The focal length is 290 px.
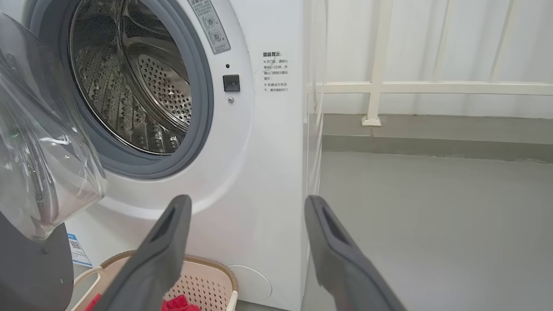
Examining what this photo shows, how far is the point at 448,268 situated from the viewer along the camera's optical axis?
2.169 ft

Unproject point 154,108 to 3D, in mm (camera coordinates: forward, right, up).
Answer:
(743, -332, 127)

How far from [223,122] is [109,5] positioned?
17.83 inches

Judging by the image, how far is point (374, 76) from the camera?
3.606 feet

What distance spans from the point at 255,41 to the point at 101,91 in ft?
1.598

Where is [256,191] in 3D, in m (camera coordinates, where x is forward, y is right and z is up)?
(0.425, -0.029, -0.055)

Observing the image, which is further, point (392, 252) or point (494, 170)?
point (494, 170)

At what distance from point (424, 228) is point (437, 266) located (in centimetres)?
13.1

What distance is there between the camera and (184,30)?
0.349 m

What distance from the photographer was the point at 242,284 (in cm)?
52.5

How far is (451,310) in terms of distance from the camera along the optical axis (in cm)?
57.0

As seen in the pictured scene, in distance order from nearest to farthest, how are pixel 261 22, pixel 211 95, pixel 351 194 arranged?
pixel 261 22, pixel 211 95, pixel 351 194

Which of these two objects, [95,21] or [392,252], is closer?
[95,21]

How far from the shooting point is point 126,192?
0.513 m

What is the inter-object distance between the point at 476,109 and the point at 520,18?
345 mm

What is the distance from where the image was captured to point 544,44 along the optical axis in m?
1.039

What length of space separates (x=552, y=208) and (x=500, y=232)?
0.679 feet

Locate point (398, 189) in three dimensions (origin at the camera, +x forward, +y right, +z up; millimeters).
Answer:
(950, 383, -111)

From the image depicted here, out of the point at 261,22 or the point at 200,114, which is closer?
the point at 261,22

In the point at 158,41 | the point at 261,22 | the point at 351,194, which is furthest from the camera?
the point at 351,194

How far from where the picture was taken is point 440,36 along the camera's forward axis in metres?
1.072

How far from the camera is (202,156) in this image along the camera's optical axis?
439 millimetres

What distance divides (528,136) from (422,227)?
63.7cm
